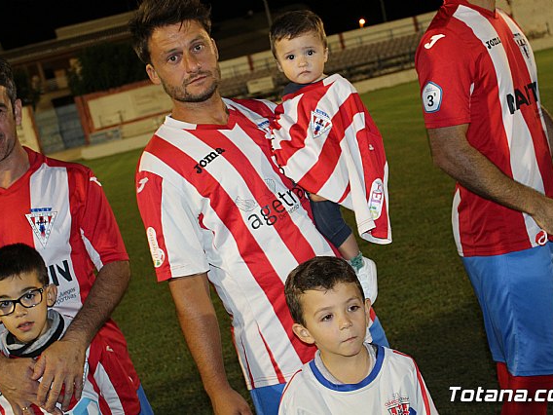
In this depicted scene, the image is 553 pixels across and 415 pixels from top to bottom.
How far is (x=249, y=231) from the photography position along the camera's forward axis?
8.06ft

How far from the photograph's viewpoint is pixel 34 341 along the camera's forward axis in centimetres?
251

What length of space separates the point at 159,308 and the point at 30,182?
13.6 ft

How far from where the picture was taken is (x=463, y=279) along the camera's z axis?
18.8ft

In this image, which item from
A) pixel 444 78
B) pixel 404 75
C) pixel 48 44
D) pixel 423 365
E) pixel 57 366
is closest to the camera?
pixel 57 366

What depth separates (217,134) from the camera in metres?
2.52

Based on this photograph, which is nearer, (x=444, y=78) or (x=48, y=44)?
(x=444, y=78)

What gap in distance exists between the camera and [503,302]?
9.53 ft

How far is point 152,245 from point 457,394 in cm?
218

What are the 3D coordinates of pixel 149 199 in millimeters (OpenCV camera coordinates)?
(-373, -24, 2447)

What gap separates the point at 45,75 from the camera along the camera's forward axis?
47.1 meters

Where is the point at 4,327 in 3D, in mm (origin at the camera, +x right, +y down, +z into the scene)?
(-850, 376, 2606)

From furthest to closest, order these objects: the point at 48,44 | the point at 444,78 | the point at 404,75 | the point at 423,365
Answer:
the point at 48,44
the point at 404,75
the point at 423,365
the point at 444,78

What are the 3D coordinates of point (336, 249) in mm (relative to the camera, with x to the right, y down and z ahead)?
(189, 134, 2625)

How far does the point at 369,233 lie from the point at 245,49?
4866 centimetres

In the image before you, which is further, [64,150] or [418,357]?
[64,150]

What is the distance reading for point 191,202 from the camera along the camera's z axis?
96.9 inches

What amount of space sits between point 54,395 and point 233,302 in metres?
0.58

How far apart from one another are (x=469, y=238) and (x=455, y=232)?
0.09 m

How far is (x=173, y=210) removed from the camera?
2.43 meters

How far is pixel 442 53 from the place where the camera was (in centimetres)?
282

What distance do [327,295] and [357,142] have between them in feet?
1.72

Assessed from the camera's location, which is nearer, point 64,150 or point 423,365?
point 423,365
